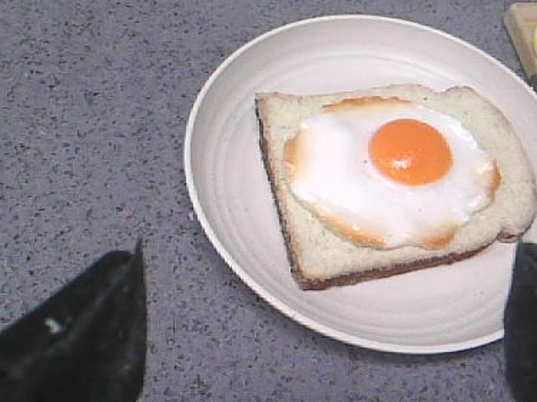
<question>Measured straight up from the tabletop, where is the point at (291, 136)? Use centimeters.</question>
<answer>Its height is 2.1 centimeters.</answer>
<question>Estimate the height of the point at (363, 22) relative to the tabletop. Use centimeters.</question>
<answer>Its height is 2.6 centimeters.</answer>
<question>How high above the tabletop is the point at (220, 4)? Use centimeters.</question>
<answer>It's 0.0 centimeters up.</answer>
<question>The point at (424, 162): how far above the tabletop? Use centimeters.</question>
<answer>It's 2.9 centimeters up.</answer>
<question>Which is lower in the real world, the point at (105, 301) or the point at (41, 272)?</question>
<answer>The point at (41, 272) is lower.</answer>
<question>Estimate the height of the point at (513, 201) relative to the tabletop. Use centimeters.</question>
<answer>Its height is 1.7 centimeters.</answer>
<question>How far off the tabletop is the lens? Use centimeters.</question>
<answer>It's 29.3 centimeters up.</answer>
